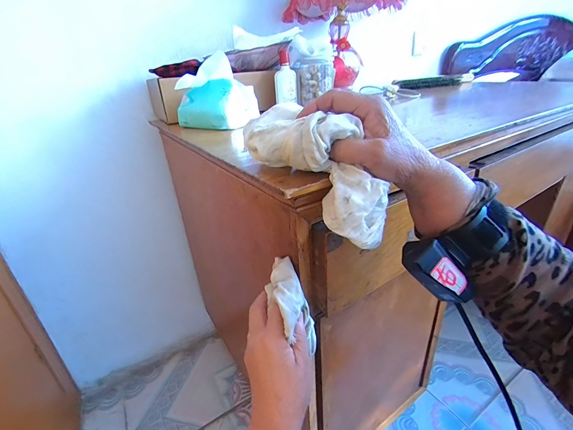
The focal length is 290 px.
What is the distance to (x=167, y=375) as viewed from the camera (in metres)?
0.956

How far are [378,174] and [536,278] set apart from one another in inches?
6.38

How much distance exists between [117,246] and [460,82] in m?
1.303

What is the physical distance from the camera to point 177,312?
3.382 feet

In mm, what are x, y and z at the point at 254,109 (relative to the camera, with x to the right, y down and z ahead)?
(-65, -213, 585)

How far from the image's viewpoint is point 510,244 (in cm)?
25.2

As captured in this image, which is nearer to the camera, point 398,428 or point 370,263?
point 370,263

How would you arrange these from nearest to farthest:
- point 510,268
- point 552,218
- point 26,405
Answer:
point 510,268 → point 26,405 → point 552,218

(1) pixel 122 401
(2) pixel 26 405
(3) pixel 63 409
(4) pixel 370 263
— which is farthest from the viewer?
(1) pixel 122 401

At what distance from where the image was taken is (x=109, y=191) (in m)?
0.820

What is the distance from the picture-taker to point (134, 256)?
916 mm

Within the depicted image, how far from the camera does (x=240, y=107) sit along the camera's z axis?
53.7 centimetres

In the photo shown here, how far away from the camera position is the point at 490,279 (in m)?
0.263

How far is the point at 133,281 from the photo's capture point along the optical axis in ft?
3.068

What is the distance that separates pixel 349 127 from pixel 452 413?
922 millimetres

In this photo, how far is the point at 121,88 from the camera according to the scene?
2.408ft

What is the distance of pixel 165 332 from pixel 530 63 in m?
2.257

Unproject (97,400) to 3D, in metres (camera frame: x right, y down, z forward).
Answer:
(-0.594, 0.584, 0.907)

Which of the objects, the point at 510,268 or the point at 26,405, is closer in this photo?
the point at 510,268

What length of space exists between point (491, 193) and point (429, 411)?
826mm

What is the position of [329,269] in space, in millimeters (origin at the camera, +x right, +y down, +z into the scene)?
(49, 61, 325)

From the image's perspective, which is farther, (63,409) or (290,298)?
(63,409)

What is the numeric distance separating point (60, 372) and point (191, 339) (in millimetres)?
378
